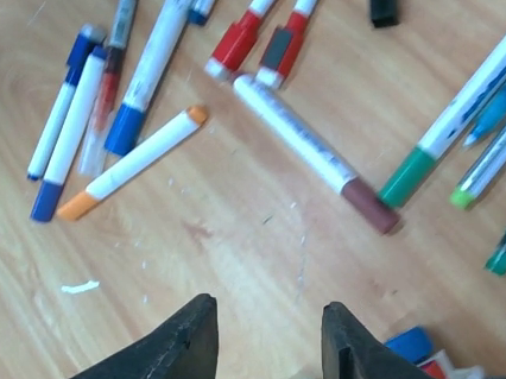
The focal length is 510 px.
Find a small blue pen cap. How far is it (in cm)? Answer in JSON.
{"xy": [92, 32], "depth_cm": 32.2}
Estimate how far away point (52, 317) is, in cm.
35.1
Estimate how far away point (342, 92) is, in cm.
26.5
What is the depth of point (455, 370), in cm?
23.2
